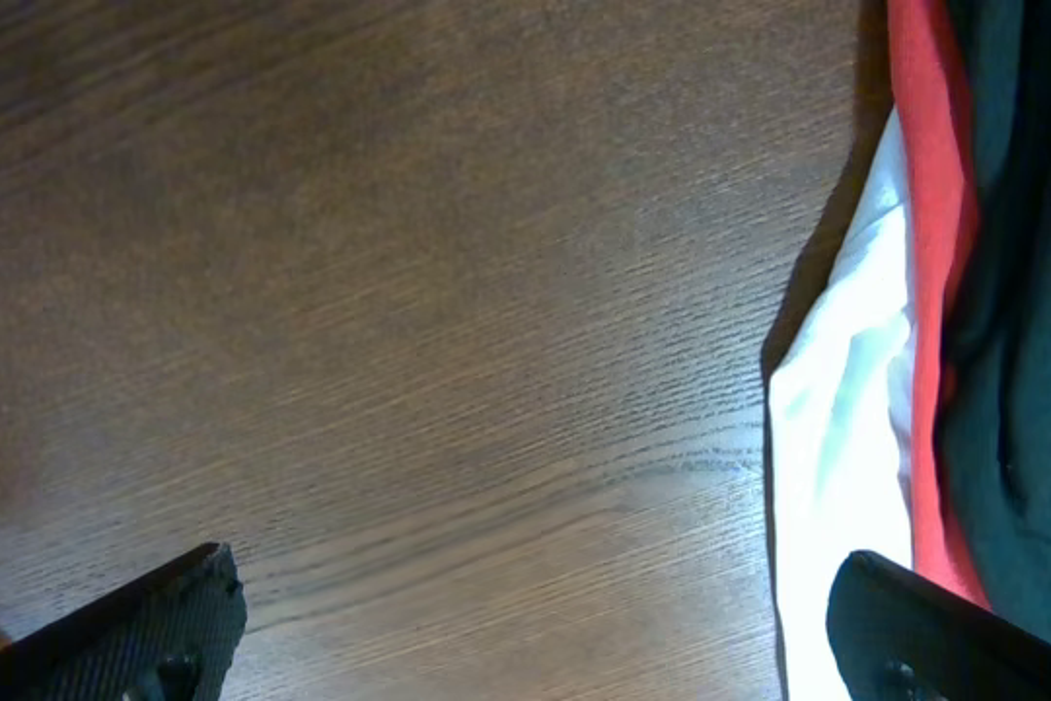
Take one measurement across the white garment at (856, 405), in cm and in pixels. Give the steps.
Physical span ≈ 4.7 cm
Opposite edges: (769, 404), (911, 407)
Span in the image = √((911 - 769)² + (407 - 404)²) = 142 px
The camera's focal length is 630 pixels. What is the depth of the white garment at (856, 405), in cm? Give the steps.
Distance = focal length · physical span / span in the image = 630 · 4.7 / 142 = 20.9 cm
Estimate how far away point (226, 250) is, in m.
0.20
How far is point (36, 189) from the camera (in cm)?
18.8
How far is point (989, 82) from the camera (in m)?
0.17
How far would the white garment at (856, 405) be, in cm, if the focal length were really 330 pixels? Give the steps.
Distance = focal length · physical span / span in the image = 330 · 4.7 / 142 = 10.9 cm
